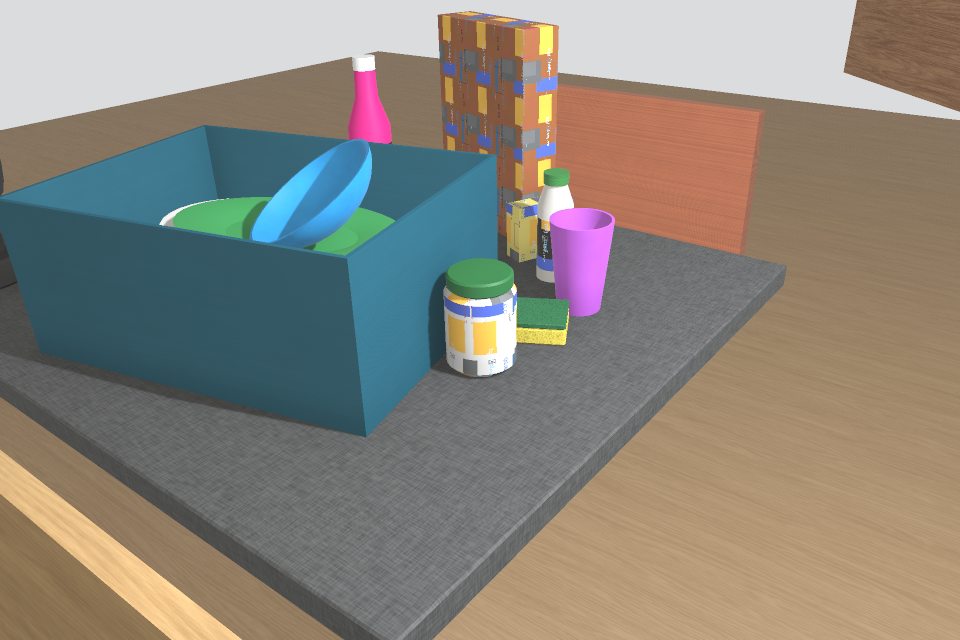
The bowl @ (315, 196) or the box @ (501, 97), which one's closer?
Answer: Closer: the bowl
Point (715, 169) farther than the cup @ (581, 256) by? Give it in centimeters.
Answer: By about 166.0 centimeters.
Report the depth value at the jar @ (480, 317). Give it in centimeters.
Answer: It's 74.1 centimeters away.
In this picture, how far from the camera is point (400, 179)? Give it in centimeters.
Answer: Approximately 91.5 centimeters.
How far away does point (808, 314) sit from the point where this was shot? Give it in centimeters.
Answer: 243.4 centimeters or so.
Checking: how far is the bowl @ (315, 196) from the jar @ (480, 317)? Give it in centimeters.
Answer: Close to 22.8 centimeters.
In terms of depth, which comes first from the camera: point (37, 560) or point (529, 144)?
Answer: Point (37, 560) is closest.
How far does point (228, 233) lie from the point of view of this shot? Give it in centimeters.
Answer: About 80.2 centimeters from the camera.
